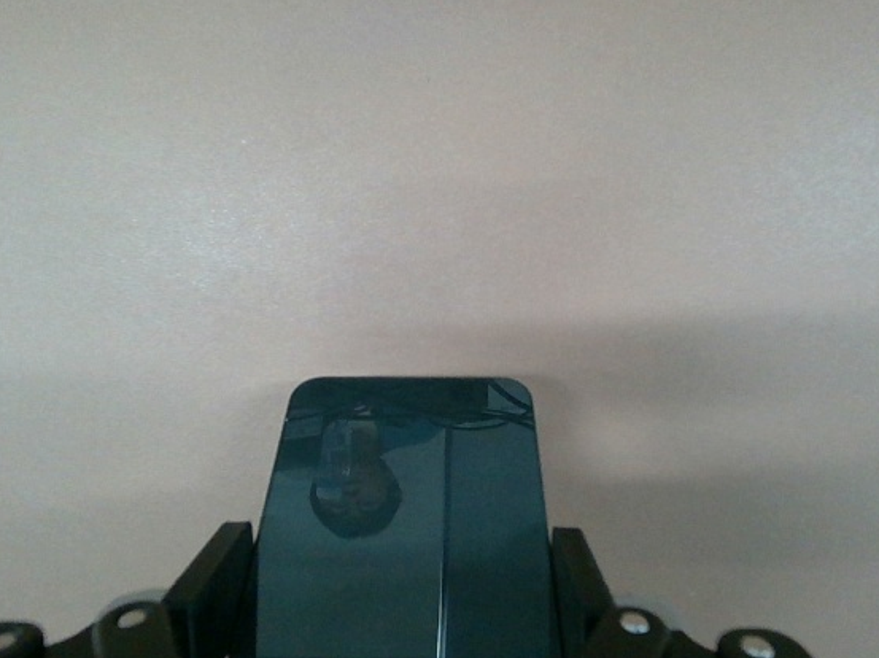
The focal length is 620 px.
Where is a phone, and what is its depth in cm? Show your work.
Position in the image: (402, 553)
Endpoints: (258, 535), (547, 535)
Apparent size = 547 − 258 = 289 px
True size ≈ 6.8 cm
Depth = focal length × true size / apparent size = 620 × 6.8 / 289 = 14.6 cm
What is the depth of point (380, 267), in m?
0.212
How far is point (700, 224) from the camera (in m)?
0.208
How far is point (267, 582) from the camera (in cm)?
13.9
